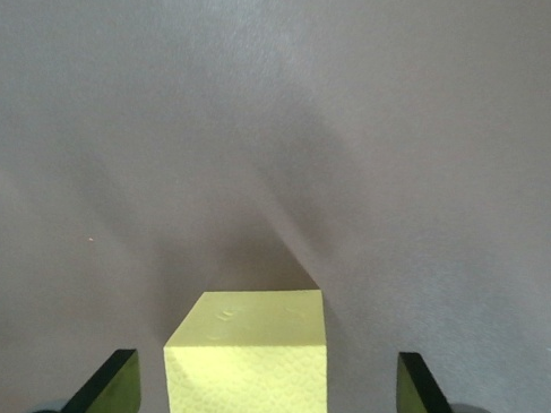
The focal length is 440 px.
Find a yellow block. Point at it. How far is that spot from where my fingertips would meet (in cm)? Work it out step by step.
Where the fingertips would meet: pixel (267, 376), depth ≈ 16.4 cm
Yellow block: pixel (244, 358), depth ≈ 16.2 cm
Forward = object depth - fingertip depth = 16.2 - 16.4 = -0.2 cm
Right of the fingertips ≈ -0.8 cm
Down from the fingertips ≈ -0.8 cm
Straight-line distance = sqrt(forward^2 + right^2 + down^2) = sqrt((-0.2)^2 + (-0.8)^2 + (-0.8)^2) = 1.1 cm
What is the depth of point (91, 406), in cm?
11.6
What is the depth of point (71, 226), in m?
0.22
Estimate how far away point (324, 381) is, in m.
0.16
